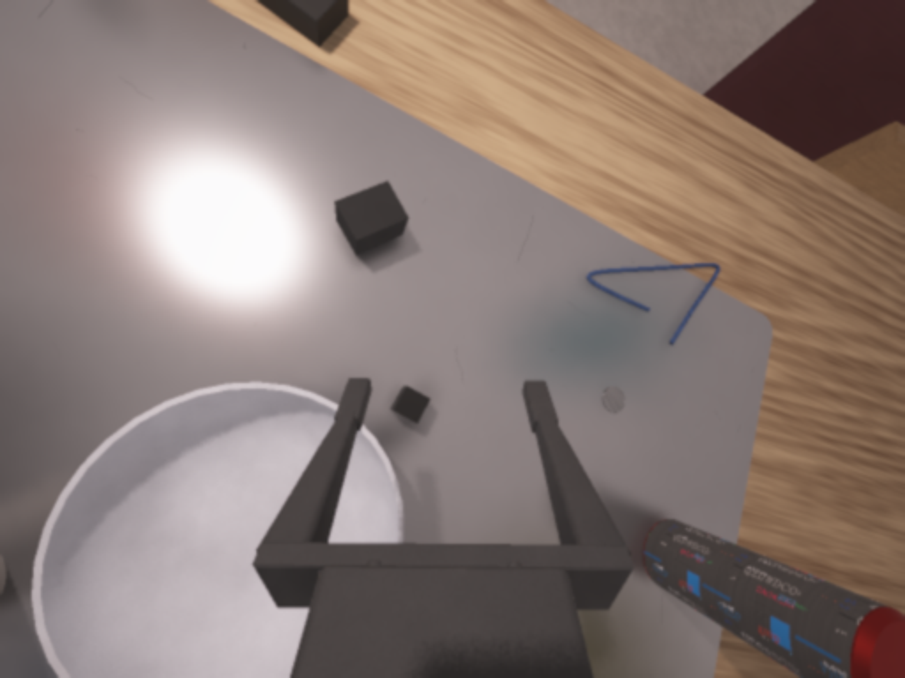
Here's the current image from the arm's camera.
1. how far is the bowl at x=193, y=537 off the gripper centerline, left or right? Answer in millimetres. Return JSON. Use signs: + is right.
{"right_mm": -148}
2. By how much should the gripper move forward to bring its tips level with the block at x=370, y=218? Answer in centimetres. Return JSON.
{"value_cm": 12.0}
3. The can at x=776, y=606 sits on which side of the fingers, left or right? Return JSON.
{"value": "right"}
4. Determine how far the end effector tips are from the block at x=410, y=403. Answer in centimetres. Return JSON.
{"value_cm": 8.5}
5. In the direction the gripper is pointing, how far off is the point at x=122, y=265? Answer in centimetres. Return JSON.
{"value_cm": 8.7}
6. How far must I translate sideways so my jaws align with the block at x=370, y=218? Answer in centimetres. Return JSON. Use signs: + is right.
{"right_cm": -5.2}
